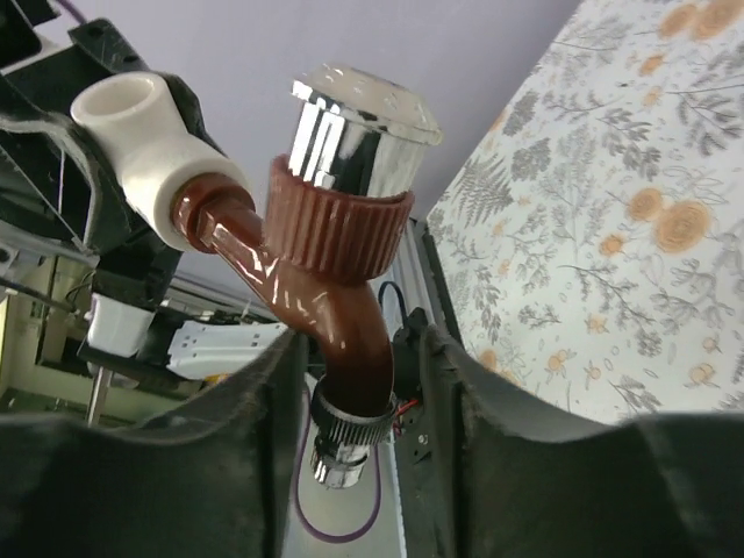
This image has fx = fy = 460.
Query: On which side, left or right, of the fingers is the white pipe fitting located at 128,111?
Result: Left, that's it.
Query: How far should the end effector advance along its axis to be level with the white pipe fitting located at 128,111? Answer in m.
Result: I'd say 0.062 meters.
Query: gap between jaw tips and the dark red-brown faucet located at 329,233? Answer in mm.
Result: Around 46 millimeters, I'd say.
